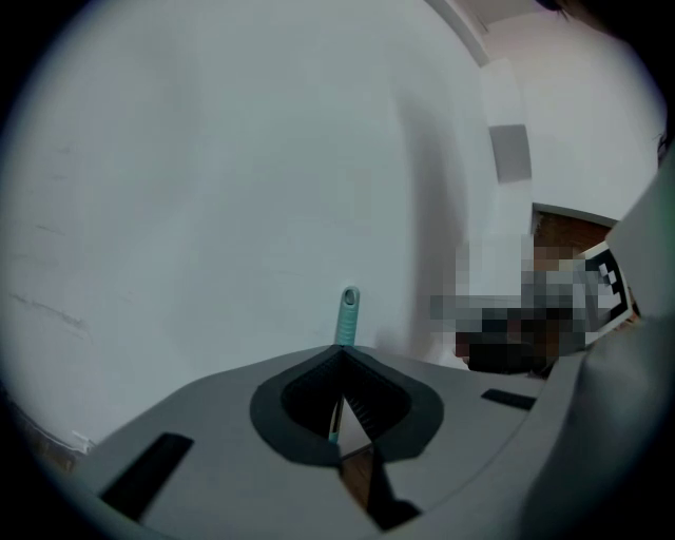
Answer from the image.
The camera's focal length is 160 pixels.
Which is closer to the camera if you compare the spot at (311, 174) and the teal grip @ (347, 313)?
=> the spot at (311, 174)
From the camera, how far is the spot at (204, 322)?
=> 0.135 meters
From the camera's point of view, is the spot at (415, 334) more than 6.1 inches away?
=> yes
